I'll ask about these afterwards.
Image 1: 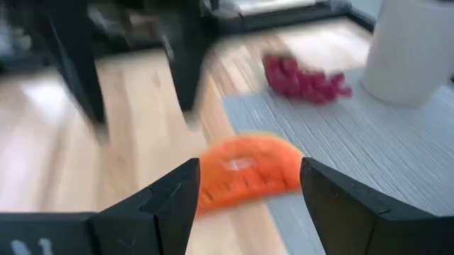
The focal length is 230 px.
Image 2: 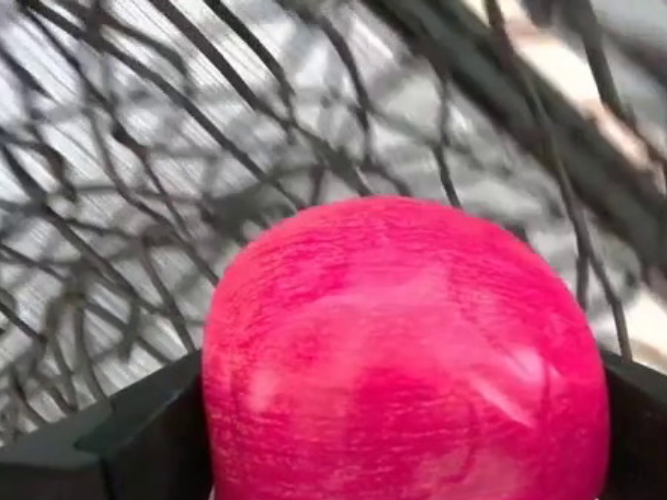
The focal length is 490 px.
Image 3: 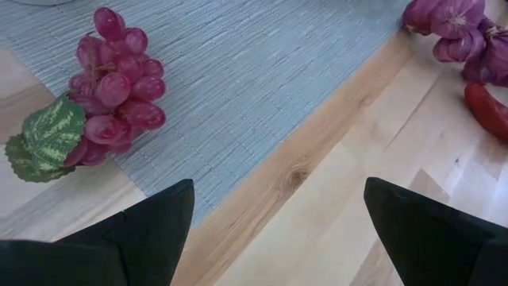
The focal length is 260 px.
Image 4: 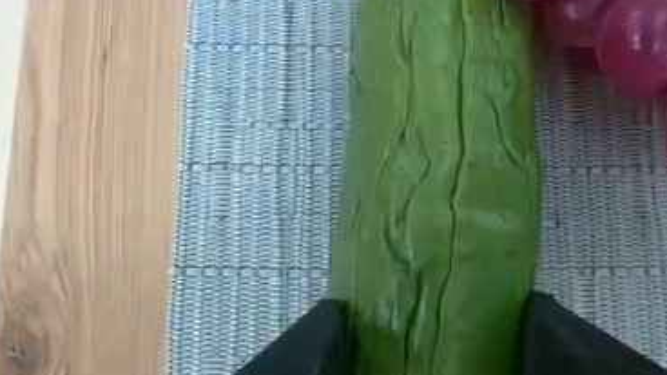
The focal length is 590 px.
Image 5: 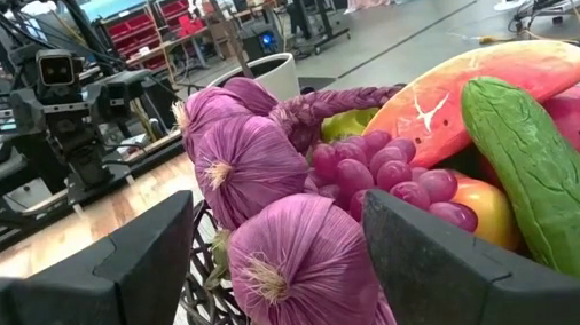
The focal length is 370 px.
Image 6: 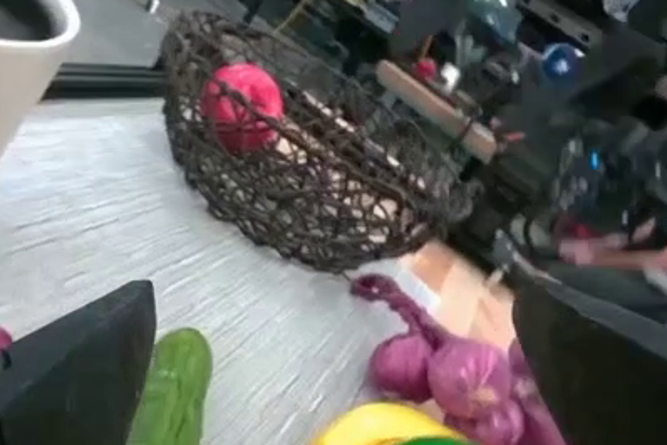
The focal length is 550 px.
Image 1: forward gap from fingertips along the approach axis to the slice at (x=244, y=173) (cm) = 11.1
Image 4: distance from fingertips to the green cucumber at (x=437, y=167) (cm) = 3.0
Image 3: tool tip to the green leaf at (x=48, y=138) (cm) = 13.3
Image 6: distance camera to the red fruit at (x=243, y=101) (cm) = 36.4
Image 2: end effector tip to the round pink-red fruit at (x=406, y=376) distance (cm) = 4.1
